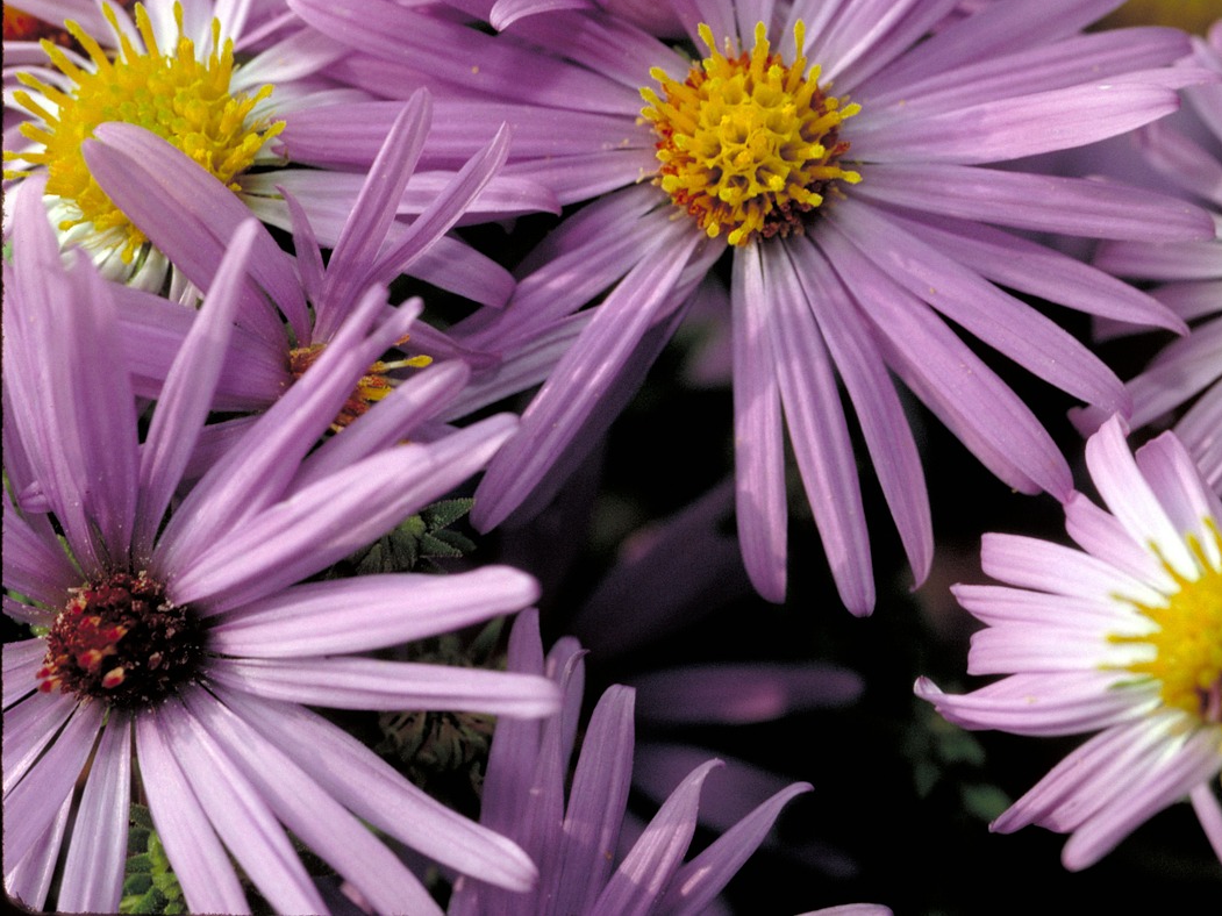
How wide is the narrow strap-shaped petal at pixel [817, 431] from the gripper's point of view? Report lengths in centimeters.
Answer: 0.2cm
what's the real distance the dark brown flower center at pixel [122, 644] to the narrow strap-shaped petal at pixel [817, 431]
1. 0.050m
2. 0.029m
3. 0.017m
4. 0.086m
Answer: 2. 0.029m
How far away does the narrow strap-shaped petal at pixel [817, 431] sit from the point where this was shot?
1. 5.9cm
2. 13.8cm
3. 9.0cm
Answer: 3. 9.0cm
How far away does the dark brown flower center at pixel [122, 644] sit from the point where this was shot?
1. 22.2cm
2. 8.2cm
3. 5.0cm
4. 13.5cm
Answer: 2. 8.2cm
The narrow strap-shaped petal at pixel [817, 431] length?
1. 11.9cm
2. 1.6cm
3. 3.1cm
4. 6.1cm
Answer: 2. 1.6cm
